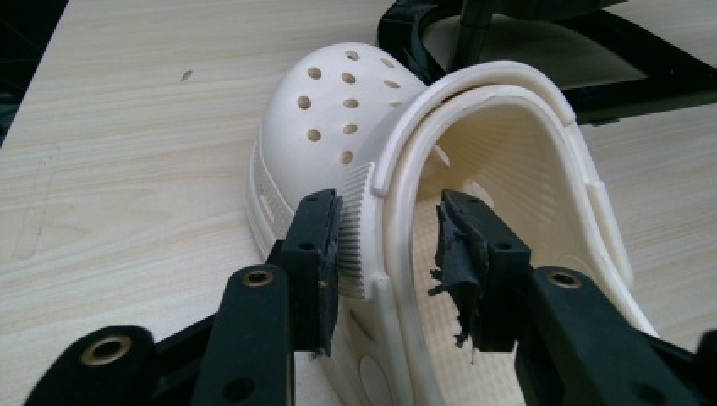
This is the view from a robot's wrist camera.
Q: Taking depth into account, what's the distance between pixel <168, 80> and pixel <651, 251>?
[a] 9.2 in
[b] 13.6 in
[c] 4.3 in
[d] 6.3 in
A: [b] 13.6 in
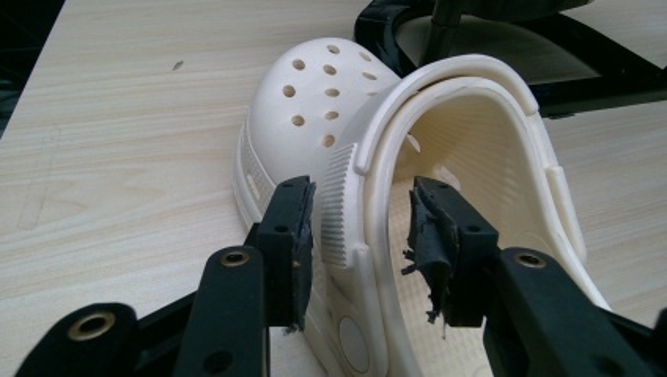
Q: Taking depth into account, what's the distance between pixel <71, 73> and pixel <247, 84>?
[a] 2.7 in
[b] 5.6 in
A: [b] 5.6 in
